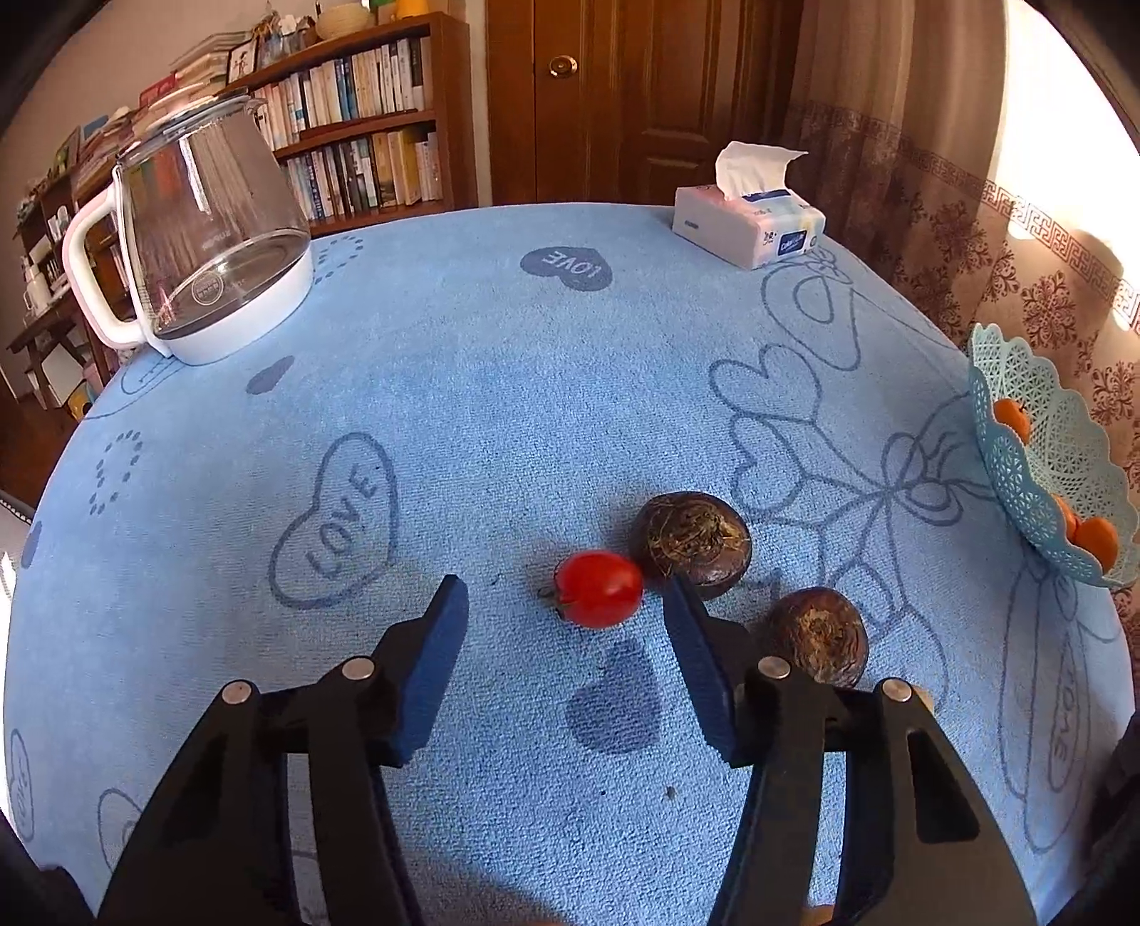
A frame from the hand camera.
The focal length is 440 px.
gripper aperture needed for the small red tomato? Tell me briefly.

I'd estimate 0.027 m.

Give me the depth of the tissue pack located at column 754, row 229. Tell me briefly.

I'd say 0.282 m.

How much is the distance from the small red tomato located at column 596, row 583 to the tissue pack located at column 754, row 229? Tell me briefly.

0.303 m or so.

